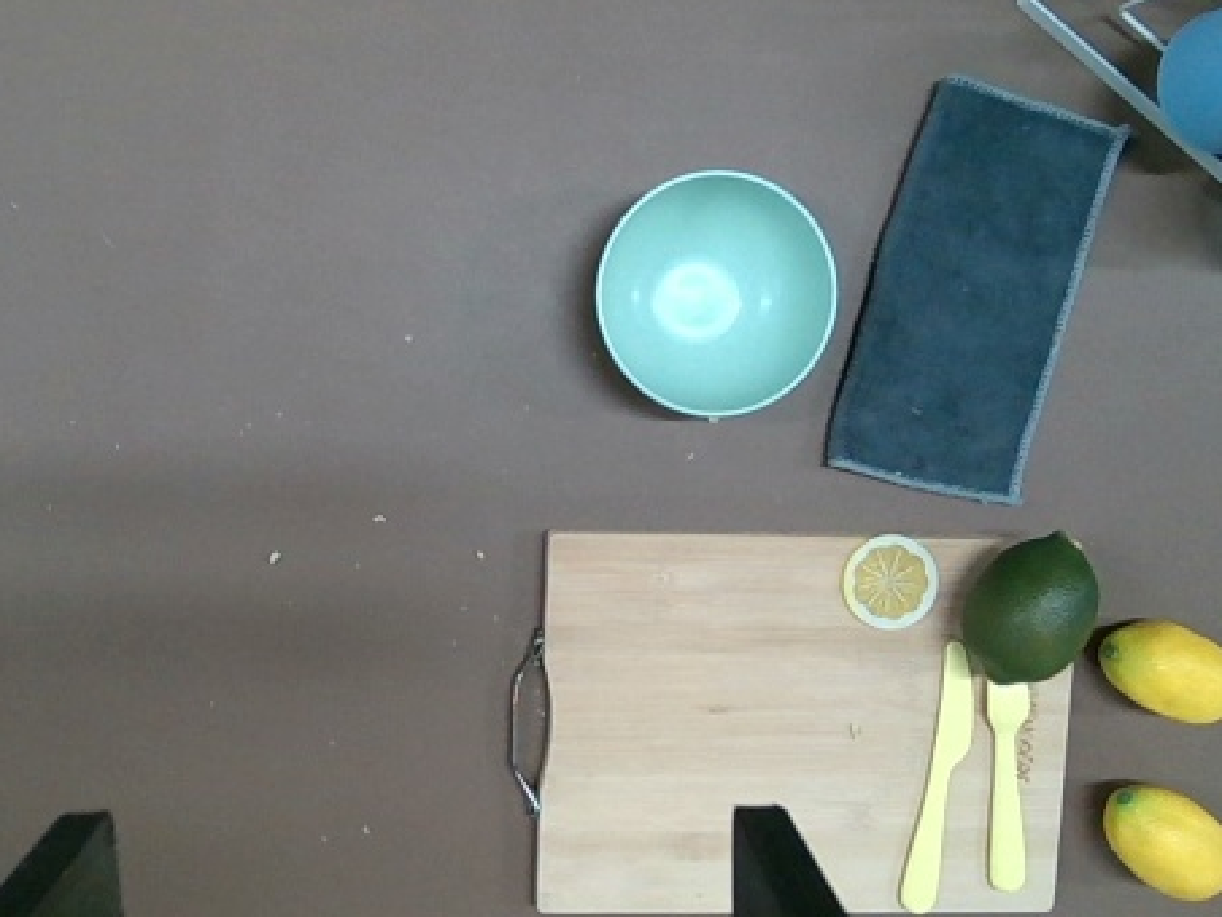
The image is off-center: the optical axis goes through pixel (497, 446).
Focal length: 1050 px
Please state where the lemon slice is relative to the camera as three numbers (x, y, z) in cm, using axes x right, y down, z forward.
(23.6, 8.3, 62.8)
